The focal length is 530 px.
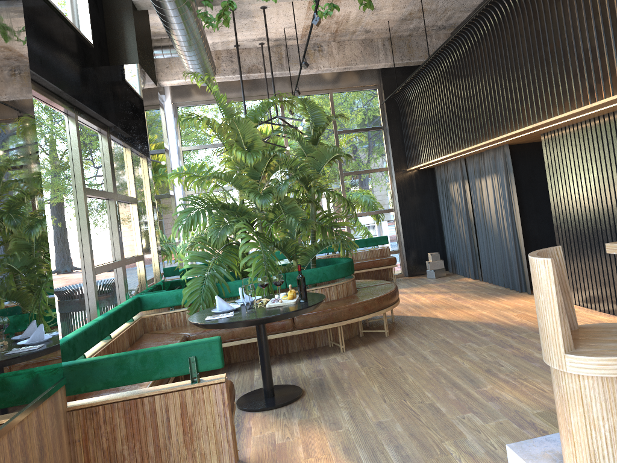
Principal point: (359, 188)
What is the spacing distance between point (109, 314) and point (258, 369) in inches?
60.9

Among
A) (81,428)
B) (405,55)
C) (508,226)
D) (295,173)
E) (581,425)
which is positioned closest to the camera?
(581,425)

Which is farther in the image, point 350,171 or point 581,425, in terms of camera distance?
point 350,171

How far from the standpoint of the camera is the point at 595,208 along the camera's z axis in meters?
5.56

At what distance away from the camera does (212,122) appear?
605 cm

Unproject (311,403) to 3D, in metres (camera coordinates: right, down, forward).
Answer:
(-0.37, 1.64, 4.09)

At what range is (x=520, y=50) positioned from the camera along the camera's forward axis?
5.72m

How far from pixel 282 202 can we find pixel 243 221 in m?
0.60

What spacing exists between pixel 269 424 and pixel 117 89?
3816 mm

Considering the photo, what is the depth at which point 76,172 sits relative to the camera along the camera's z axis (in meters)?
4.58

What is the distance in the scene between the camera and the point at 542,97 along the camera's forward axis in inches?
213

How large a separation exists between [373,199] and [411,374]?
612 cm

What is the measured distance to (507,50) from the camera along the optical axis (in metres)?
5.92

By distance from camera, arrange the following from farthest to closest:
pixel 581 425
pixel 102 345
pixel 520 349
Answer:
pixel 520 349, pixel 102 345, pixel 581 425

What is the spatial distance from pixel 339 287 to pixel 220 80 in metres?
5.06

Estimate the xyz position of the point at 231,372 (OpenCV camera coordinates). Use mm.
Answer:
(-1261, 1806, 5265)

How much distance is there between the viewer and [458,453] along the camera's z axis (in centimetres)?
299

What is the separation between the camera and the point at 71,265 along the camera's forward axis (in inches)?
167

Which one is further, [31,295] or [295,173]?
[295,173]

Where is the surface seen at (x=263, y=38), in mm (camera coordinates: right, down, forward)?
(-1616, -2500, 8931)

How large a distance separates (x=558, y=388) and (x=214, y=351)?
1724 millimetres

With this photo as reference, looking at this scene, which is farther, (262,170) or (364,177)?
(364,177)

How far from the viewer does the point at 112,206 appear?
5521 millimetres
